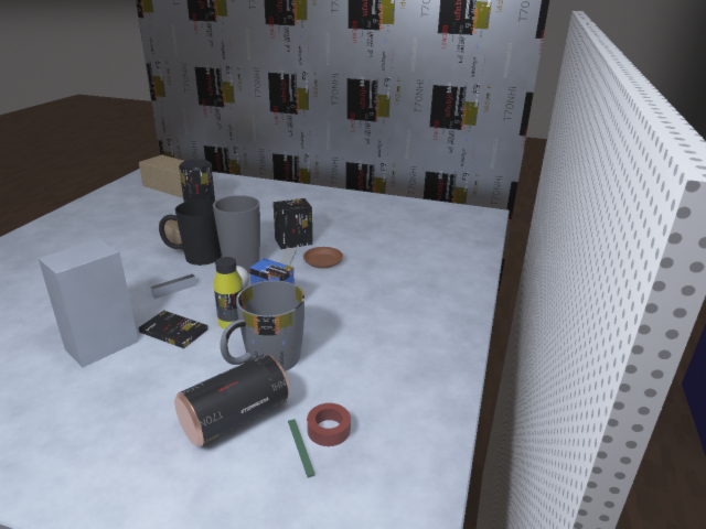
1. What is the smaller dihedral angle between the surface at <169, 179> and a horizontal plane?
90°.
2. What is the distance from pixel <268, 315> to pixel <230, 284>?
13.3 centimeters.
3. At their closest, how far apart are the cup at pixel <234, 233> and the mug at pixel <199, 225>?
0.9 centimeters.
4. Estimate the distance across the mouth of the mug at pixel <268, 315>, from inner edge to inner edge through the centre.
8.6 centimeters.
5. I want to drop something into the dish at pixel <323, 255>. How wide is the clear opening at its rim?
6.8 centimeters.
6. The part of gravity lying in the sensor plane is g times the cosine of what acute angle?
29°.
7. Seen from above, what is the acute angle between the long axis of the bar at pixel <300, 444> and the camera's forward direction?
20°.
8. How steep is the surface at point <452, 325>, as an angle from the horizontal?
0°.
